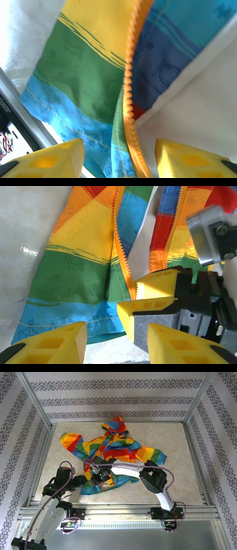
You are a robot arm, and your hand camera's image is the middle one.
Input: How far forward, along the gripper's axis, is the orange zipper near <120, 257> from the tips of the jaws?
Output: 3.5 inches
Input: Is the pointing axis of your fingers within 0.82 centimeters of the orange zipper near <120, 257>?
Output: No
